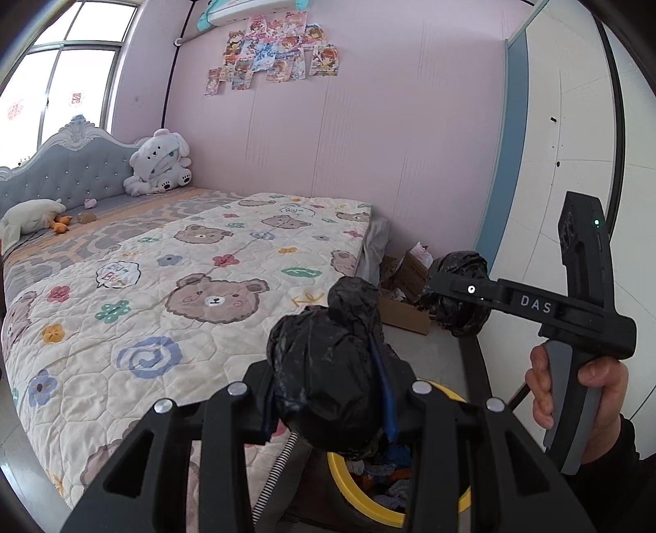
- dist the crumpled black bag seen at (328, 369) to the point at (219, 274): 59.7 centimetres
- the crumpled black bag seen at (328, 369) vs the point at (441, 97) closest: the crumpled black bag seen at (328, 369)
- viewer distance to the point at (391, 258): 173.0 centimetres
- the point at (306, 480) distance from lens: 42.4 centimetres
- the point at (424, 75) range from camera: 117.0 centimetres
